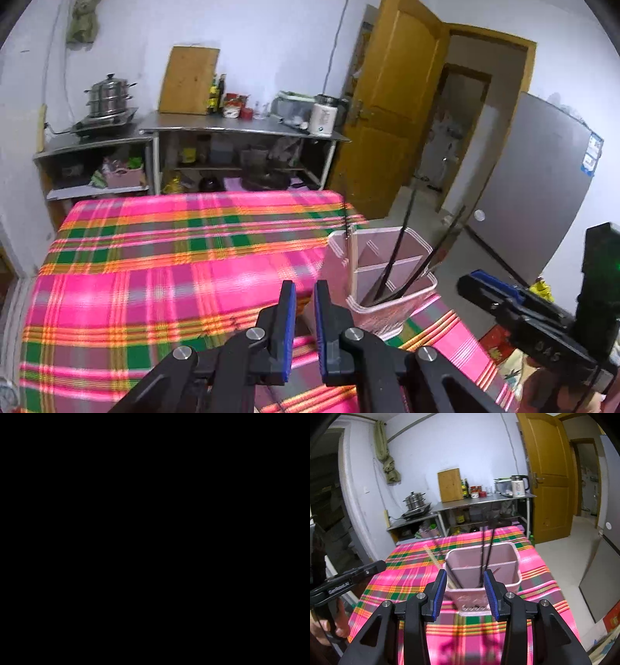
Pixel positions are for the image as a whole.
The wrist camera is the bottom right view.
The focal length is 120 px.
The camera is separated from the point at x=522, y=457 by 48.2 inches.
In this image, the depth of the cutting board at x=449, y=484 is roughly 57.5 inches.
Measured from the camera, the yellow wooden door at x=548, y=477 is 40.3 inches away.
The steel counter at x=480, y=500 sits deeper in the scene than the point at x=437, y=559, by 30.6 inches.
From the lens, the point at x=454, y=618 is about 10.2 inches away.
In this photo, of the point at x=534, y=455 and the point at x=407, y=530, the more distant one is the point at x=407, y=530.
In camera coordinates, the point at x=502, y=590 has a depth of 3.4 inches.
